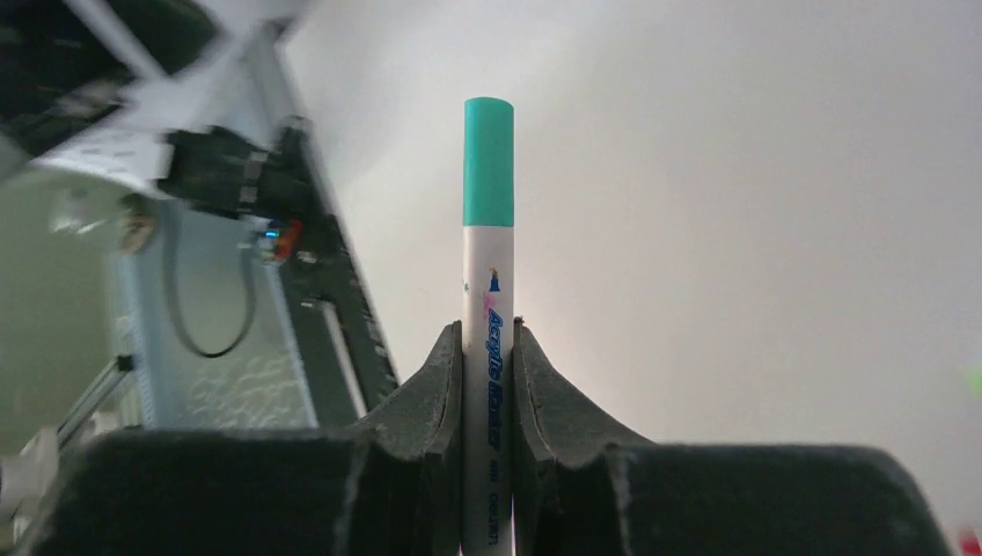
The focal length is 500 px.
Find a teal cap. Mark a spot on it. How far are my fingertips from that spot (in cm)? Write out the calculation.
Where the fingertips would meet: pixel (489, 334), depth ≈ 14.9 cm
Teal cap: pixel (489, 112), depth ≈ 11.6 cm
Ahead = object depth - fingertip depth = 11.6 - 14.9 = -3.3 cm
Right of the fingertips ≈ 0.0 cm
Down from the fingertips ≈ -5.5 cm
Distance = √(ahead² + right² + down²) = √((-3.3)² + 0.0² + (-5.5)²) = 6.4 cm
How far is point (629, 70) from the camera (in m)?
0.391
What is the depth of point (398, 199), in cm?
51.5
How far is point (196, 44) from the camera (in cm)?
21.3
